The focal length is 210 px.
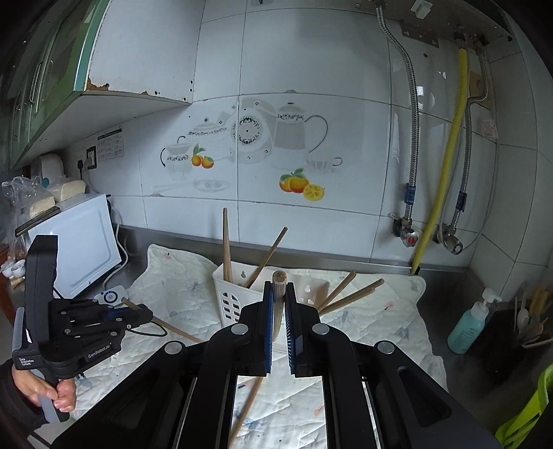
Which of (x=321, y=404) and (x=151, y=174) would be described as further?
(x=151, y=174)

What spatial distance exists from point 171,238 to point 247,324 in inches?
21.92

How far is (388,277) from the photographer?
447 millimetres

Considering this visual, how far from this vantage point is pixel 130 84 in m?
0.228

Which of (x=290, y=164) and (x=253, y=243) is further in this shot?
(x=253, y=243)

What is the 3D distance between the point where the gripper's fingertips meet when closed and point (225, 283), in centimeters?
22.8

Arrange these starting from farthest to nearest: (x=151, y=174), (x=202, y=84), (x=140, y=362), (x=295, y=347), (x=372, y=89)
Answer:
(x=151, y=174), (x=202, y=84), (x=372, y=89), (x=140, y=362), (x=295, y=347)

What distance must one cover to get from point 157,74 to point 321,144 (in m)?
0.373

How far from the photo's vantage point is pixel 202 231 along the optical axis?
552 millimetres

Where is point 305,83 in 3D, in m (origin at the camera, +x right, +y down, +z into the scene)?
(0.061, -0.314, 0.358)

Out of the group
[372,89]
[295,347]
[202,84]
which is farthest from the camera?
[202,84]

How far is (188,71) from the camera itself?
1.183 ft

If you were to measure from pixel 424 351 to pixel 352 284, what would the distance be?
241 mm

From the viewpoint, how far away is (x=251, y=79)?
37.4 centimetres

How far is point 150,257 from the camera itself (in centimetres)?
58.2

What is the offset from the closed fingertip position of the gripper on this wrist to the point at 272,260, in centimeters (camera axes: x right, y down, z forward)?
(-0.9, 2.6, 37.8)

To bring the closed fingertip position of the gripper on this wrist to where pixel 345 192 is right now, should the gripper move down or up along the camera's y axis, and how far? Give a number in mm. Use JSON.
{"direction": "up", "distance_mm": 126}

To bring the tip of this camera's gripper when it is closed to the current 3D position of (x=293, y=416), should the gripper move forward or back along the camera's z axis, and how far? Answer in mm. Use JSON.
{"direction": "forward", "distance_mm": 108}

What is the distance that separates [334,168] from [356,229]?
0.481 feet

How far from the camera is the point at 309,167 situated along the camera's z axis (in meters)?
0.430

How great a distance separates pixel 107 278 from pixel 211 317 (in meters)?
0.405

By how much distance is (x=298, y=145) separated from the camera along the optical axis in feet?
1.366

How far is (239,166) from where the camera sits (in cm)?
46.0

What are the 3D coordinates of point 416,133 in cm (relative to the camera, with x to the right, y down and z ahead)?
(27.0, -19.5, 30.7)

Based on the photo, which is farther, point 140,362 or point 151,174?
point 151,174

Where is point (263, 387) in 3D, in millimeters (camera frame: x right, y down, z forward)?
(-21, 253, 288)

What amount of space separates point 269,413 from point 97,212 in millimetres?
668
